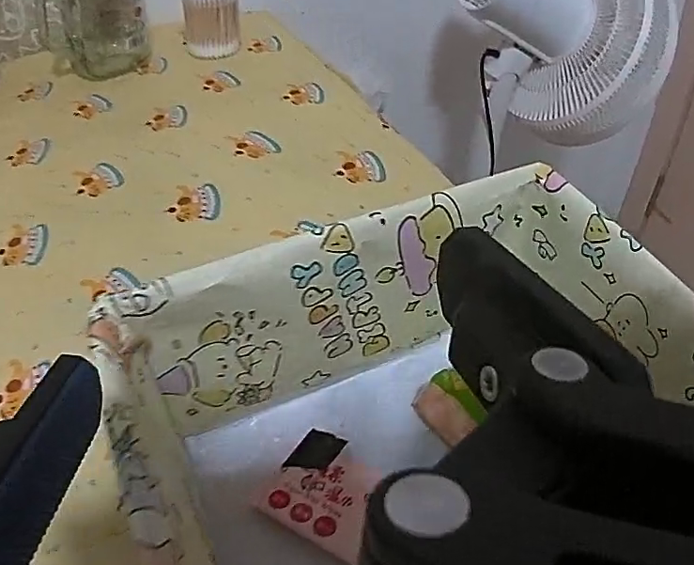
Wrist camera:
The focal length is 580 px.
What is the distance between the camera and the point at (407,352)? 27.0 centimeters
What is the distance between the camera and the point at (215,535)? 21.2 centimeters
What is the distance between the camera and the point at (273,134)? 42.9 centimeters
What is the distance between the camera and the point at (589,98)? 61.7 centimeters
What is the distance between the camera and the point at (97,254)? 33.2 centimeters
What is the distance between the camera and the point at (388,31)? 74.0 centimeters
